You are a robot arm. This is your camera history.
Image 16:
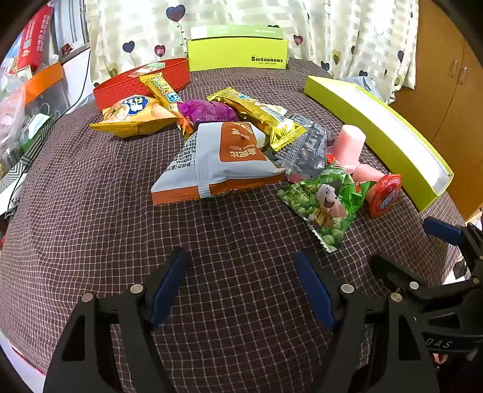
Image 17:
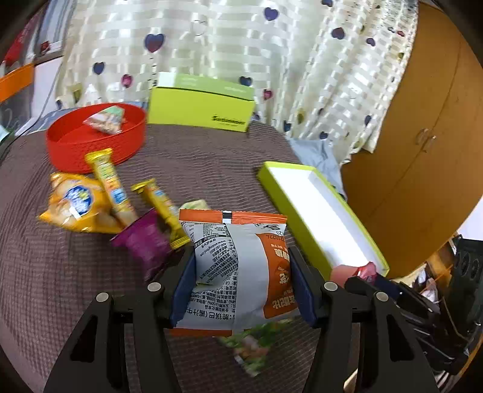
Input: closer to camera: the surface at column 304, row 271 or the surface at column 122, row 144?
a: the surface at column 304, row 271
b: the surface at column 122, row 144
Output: a
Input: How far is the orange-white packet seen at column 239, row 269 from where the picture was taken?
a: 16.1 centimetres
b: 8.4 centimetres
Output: b
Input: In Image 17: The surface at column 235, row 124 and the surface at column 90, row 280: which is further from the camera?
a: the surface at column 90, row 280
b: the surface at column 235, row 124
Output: b
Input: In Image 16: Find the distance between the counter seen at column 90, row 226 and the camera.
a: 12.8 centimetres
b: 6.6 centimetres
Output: a
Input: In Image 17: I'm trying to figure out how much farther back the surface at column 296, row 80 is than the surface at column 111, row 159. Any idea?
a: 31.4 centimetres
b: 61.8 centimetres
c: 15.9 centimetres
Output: a
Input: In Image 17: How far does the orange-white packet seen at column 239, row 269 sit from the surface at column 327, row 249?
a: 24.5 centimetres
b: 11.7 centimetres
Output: a
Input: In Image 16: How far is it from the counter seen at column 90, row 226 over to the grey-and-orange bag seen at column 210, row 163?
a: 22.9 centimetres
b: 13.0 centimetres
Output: b
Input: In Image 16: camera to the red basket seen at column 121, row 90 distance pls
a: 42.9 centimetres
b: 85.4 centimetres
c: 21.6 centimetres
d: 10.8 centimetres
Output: c
